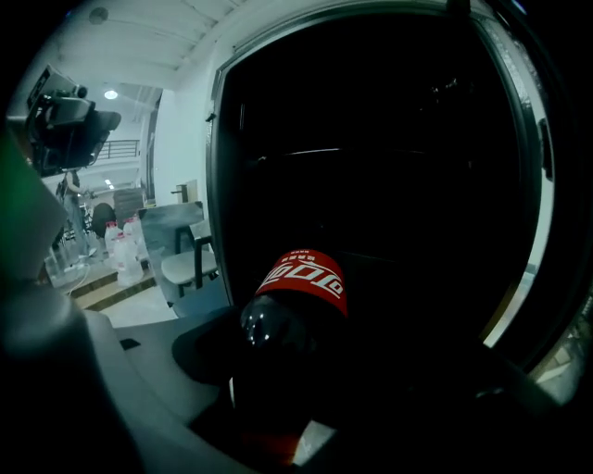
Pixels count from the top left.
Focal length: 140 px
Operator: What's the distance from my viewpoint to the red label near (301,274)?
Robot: approximately 10.1 centimeters
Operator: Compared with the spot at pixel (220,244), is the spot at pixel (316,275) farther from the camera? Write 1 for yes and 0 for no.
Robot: 0
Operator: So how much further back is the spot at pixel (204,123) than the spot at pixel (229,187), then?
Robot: approximately 66.6 centimeters
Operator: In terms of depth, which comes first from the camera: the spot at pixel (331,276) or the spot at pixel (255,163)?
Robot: the spot at pixel (331,276)
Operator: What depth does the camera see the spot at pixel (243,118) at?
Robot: approximately 17.0 centimeters
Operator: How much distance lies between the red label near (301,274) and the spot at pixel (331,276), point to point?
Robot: approximately 2.5 centimeters
